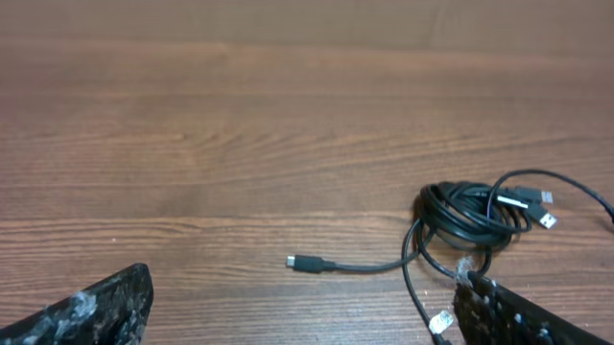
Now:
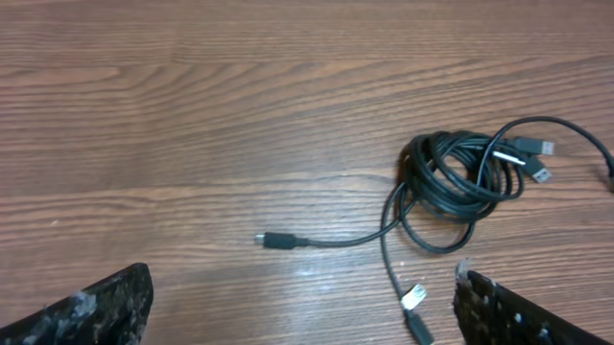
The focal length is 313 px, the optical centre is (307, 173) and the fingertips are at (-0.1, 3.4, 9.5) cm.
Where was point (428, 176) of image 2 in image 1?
[441, 210]
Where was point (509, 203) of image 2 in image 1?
[523, 245]
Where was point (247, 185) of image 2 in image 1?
[279, 219]
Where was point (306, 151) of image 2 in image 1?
[331, 196]
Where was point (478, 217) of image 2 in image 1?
[493, 248]
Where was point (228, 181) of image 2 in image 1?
[264, 215]
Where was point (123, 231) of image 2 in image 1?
[169, 250]
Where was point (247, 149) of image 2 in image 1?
[280, 192]
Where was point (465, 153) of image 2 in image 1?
[472, 201]
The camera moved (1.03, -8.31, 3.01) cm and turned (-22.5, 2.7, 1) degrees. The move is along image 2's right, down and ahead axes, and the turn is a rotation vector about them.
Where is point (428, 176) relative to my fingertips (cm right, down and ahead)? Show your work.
In image 1: (441, 210)
Lens distortion: small
With the camera's turn undone = (441, 210) rotated by (22.5, -2.7, -1) degrees = (427, 83)
Disparity in y = 83 - 176 = -93 px
Pixels from centre = 83 - 173 = -90 px
Depth = (focal length · move down - pixels from centre · move ahead) / disparity = (313 · (-8.31) - (-90) · 3.01) / (-93) = (-2601.03 - (-270.9)) / (-93) = -2330.13 / (-93) = 25.1 cm
Right of the camera = (x - centre x) · depth / focal length = (428 - 307) · 25.1 / 313 = 9.7 cm
Down from the camera = (y - centre y) · depth / focal length = (176 - 173) · 25.1 / 313 = 0.2 cm
Offset = (right, down, depth) - fingertips = (9.7, 0.2, 25.1) - (-0.1, 3.4, 9.5) = (9.8, -3.2, 15.6) cm
Would the fingertips close on that exact spot? no
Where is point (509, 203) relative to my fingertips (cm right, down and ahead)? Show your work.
In image 1: (523, 245)
Lens distortion: small
With the camera's turn undone = (523, 245) rotated by (22.5, -2.7, -1) degrees = (500, 117)
Disparity in y = 117 - 203 = -86 px
Pixels from centre = 117 - 173 = -56 px
Depth = (focal length · move down - pixels from centre · move ahead) / disparity = (313 · (-8.31) - (-56) · 3.01) / (-86) = (-2601.03 - (-168.56)) / (-86) = -2432.47 / (-86) = 28.3 cm
Right of the camera ≈ 18.5 cm
Down from the camera ≈ 2.8 cm
Offset = (right, down, depth) - fingertips = (18.5, 2.8, 28.3) - (-0.1, 3.4, 9.5) = (18.6, -0.6, 18.8) cm
Would the fingertips close on that exact spot? no
